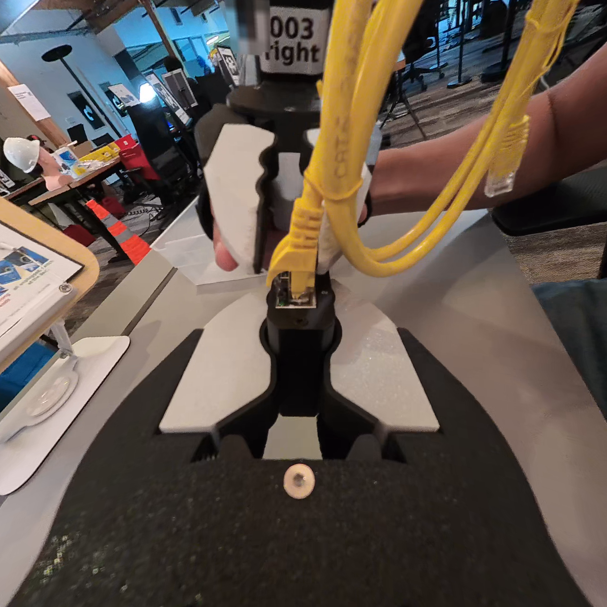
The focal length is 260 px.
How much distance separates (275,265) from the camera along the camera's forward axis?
79 mm

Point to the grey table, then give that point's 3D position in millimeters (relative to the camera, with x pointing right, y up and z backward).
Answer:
(460, 328), at (156, -25, -254)

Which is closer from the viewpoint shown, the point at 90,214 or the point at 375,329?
the point at 375,329

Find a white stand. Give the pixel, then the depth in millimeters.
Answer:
[61, 337], 393 millimeters

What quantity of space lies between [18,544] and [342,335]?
16.27 inches

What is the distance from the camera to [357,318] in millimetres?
99

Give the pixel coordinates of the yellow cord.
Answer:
[342,114]

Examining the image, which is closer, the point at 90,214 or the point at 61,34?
the point at 90,214

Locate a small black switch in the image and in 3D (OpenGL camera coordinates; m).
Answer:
(300, 361), at (-0.001, -0.019, -0.084)

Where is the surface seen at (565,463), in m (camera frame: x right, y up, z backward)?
(0.172, -0.105, -0.168)

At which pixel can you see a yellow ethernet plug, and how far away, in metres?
[299, 236], 0.072 metres

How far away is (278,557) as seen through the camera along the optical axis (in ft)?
0.132

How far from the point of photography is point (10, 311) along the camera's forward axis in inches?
11.80

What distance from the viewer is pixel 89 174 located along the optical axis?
2.106m

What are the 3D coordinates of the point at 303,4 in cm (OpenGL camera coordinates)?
(0.0, 15.3, -13.1)

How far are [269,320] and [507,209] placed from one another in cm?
39.9

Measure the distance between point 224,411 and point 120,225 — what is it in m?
2.110

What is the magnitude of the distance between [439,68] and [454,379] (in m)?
4.736

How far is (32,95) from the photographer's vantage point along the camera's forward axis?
3.989 metres

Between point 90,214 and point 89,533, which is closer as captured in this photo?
point 89,533

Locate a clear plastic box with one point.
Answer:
(196, 256)

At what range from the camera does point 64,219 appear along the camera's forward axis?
12.502ft

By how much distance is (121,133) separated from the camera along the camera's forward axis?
195.42 inches
